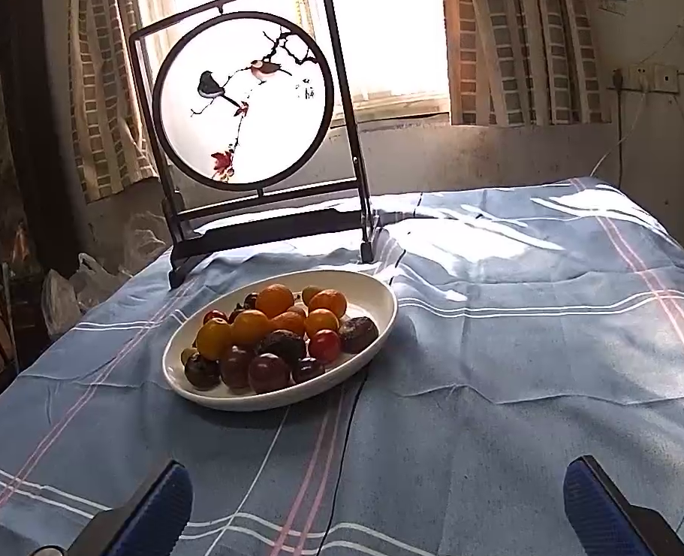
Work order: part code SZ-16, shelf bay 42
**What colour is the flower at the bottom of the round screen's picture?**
Red

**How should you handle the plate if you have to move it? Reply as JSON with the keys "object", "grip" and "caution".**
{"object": "plate", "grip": "hold the rim firmly and keep it level", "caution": "move slowly so the round pieces on it don't roll off"}

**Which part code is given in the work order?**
The part code is SZ-16.

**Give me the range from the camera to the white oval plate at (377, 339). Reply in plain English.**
41 cm, roughly.

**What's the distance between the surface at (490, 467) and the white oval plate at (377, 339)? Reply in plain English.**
Just about 16 cm.

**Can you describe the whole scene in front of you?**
A plate of small fruit-like items sits on a cloth-covered surface, with a dark-framed round decorative screen behind it. Sunlight comes in through a curtained window at the back, and two gripper fingers show at the bottom of the view.

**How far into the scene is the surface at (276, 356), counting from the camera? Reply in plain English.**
Approximately 41 cm.

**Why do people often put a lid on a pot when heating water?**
A lid keeps the heat in, so the water boils sooner.

